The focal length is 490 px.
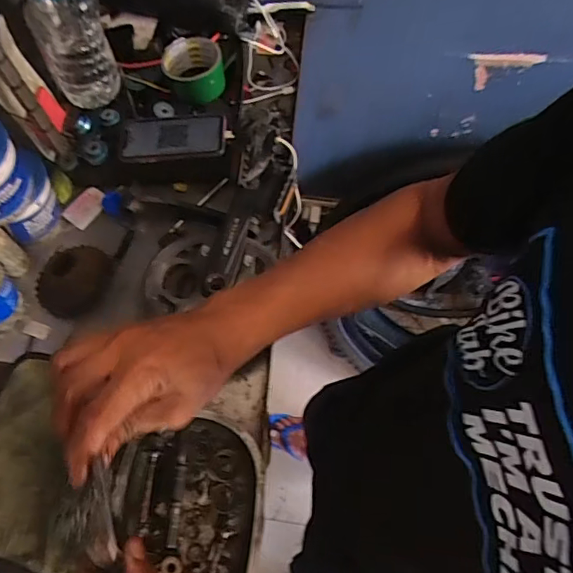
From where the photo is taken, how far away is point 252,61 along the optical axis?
0.831m

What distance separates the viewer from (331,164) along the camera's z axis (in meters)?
1.293

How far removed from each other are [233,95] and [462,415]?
0.673 m

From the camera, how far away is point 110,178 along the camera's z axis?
0.704 meters

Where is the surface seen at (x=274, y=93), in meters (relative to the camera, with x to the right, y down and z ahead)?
(-0.024, -0.318, 0.828)

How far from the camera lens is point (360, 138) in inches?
48.02

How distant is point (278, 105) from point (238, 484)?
0.589 metres

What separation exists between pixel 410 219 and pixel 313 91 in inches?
30.45

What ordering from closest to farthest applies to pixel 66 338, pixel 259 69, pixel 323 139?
1. pixel 66 338
2. pixel 259 69
3. pixel 323 139

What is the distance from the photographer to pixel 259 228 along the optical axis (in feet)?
2.217

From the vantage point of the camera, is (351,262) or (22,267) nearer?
(351,262)

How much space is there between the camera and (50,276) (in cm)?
58.6

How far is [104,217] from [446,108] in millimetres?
779

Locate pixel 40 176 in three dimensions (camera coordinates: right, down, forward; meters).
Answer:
(-0.328, -0.146, 0.617)

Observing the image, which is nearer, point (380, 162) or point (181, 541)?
point (181, 541)

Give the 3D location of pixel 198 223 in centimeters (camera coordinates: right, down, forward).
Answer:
(-12.6, -8.8, 68.6)

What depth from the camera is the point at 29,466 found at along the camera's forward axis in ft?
1.705

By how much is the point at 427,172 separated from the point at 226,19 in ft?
2.231

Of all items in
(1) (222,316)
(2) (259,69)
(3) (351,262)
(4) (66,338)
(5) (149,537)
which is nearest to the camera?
(1) (222,316)

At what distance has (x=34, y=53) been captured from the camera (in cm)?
65.7

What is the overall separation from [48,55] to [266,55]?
36.7 cm

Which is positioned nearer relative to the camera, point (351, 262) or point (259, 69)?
point (351, 262)

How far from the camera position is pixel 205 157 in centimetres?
68.3
